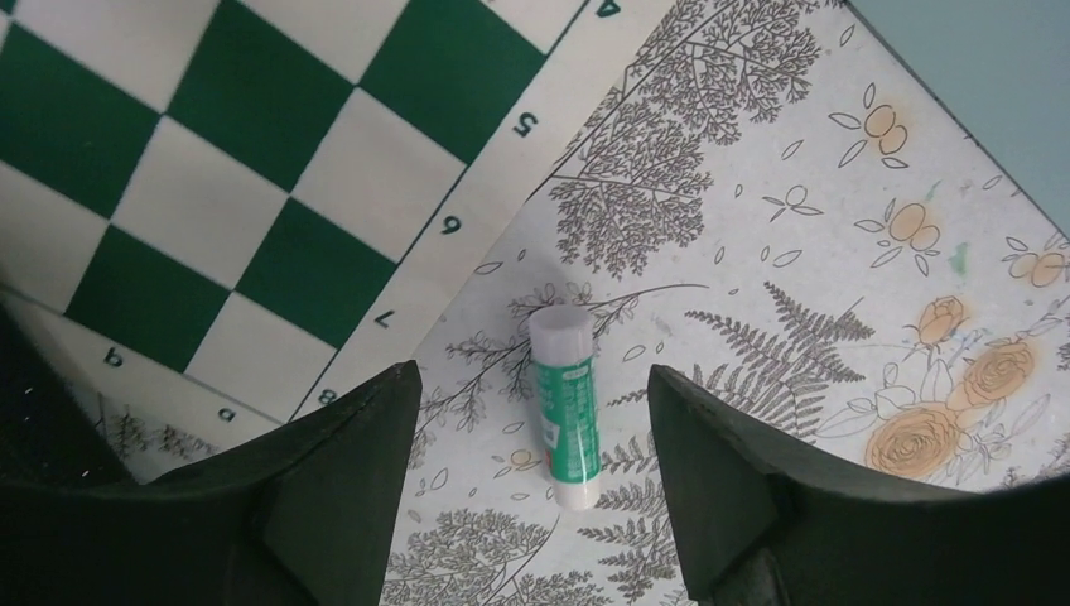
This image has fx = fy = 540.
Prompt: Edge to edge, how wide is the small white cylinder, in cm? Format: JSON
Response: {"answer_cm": 2}

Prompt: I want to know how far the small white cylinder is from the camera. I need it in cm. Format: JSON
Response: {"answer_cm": 17}

